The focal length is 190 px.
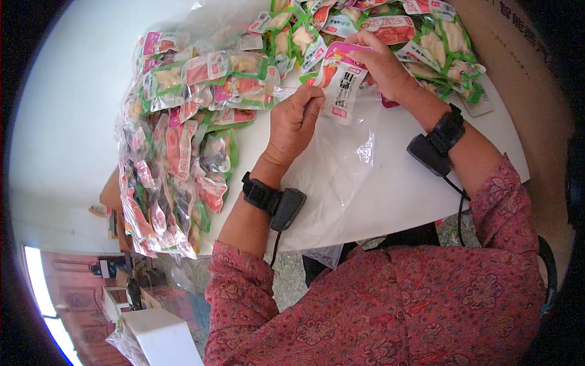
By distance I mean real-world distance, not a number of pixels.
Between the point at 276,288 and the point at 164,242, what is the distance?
89.5 centimetres

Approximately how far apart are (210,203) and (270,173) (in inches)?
7.54

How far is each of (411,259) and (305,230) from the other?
189 millimetres

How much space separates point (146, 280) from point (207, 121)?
240.2 centimetres

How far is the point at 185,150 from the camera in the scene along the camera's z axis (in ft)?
1.18

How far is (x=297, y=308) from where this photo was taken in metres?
0.22

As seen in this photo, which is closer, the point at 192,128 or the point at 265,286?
the point at 265,286

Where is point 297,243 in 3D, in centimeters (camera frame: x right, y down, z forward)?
(0.3, 9.7, 29.1)

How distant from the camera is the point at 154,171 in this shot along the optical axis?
0.36 metres

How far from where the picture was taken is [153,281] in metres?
1.55

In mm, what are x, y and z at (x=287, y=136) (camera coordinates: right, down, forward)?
(-10, -61, 241)

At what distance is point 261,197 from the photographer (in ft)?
0.90

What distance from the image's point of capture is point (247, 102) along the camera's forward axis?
0.34 m

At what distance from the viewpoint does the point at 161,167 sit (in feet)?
1.20

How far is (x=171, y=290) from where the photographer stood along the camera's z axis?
1.48 metres

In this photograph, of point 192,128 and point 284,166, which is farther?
point 192,128

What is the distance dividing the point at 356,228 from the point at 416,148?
14.6 centimetres

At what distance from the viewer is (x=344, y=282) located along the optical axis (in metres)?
0.31

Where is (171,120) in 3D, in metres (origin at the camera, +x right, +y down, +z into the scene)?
(-0.292, -0.147, 0.355)

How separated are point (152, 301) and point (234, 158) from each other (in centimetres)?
162.5
